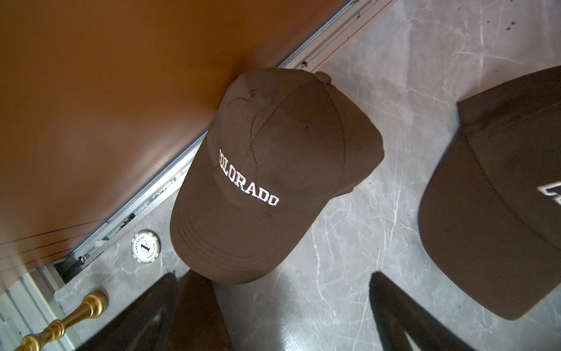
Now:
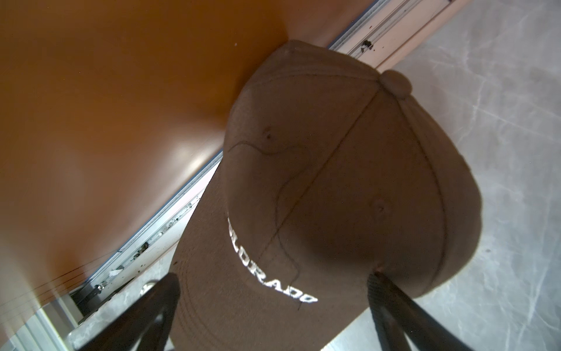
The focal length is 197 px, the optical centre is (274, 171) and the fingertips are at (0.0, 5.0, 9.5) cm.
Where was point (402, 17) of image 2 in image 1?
[324, 48]
